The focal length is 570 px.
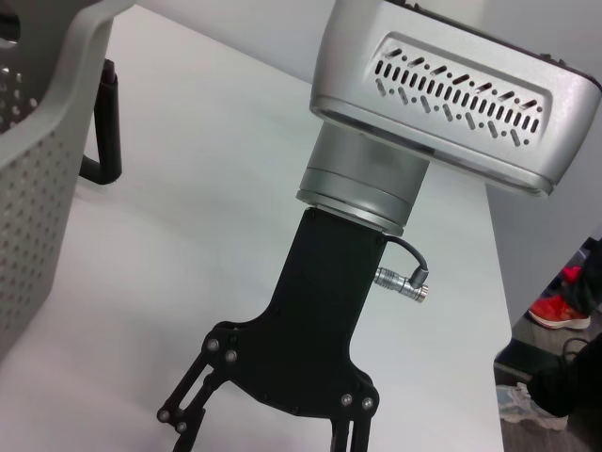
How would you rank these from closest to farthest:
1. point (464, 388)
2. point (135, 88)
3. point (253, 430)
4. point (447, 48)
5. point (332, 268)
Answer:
point (447, 48) → point (332, 268) → point (253, 430) → point (464, 388) → point (135, 88)

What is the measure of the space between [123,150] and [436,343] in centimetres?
31.1

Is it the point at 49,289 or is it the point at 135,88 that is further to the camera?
the point at 135,88

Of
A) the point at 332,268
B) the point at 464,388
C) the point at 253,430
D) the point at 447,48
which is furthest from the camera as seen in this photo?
the point at 464,388

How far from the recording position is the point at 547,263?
0.856 meters

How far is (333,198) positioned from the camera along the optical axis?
0.798 ft

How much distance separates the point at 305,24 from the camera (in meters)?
0.783

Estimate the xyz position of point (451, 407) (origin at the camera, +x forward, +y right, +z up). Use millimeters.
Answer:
(407, 110, -125)

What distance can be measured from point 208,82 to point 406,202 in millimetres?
484

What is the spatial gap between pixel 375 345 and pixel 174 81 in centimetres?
39.0

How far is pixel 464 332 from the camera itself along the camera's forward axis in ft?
1.579

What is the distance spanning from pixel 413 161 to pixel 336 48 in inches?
2.47

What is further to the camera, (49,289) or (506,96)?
(49,289)

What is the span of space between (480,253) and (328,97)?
1.431ft

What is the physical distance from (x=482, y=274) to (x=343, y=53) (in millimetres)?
413

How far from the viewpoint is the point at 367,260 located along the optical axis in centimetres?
24.9

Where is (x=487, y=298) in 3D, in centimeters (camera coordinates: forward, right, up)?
(53.7, 18.0, -6.5)

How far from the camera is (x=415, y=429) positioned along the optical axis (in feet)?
1.238

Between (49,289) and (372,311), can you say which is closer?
(49,289)

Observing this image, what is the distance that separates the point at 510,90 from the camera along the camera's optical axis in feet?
0.655

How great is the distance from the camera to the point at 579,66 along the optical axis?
0.727 meters

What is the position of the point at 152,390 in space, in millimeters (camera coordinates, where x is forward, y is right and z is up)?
(328, -80, -91)

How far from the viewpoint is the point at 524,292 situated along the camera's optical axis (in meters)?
0.888
